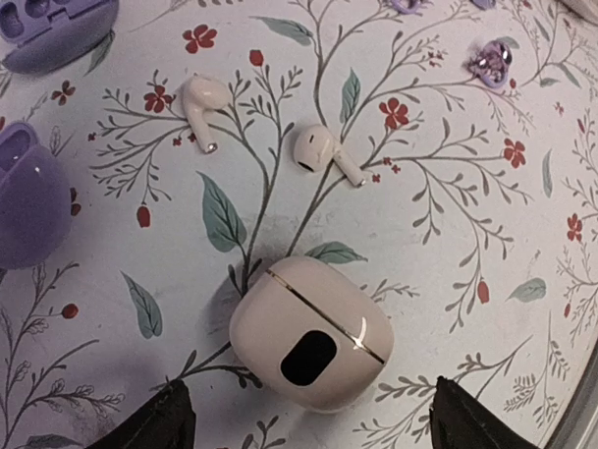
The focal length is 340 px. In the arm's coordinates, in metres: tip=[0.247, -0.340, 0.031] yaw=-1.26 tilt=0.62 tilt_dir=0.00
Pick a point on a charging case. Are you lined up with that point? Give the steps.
Charging case: at (306, 329)
Going straight down, the gripper lands at: (309, 396)
Gap right in the image ≈ 0.000 m
Gap up in the image ≈ 0.022 m
Image right, in the arm's axes = (cos(yaw), sin(yaw)) = (cos(-1.26), sin(-1.26)) = (0.306, -0.952)
Image up, in the arm's axes = (-sin(yaw), cos(yaw)) = (0.952, 0.306)
Move = gap right * image right + gap up * image up = 0.000 * (0.306, -0.952) + 0.022 * (0.952, 0.306) = (0.021, 0.007) m
Goal = tip + move = (0.247, -0.340) + (0.021, 0.007) = (0.268, -0.333) m
Length of the move = sqrt(0.021^2 + 0.007^2) = 0.022 m
Lined up (within 0.02 m)? 0.022 >= 0.02, so no
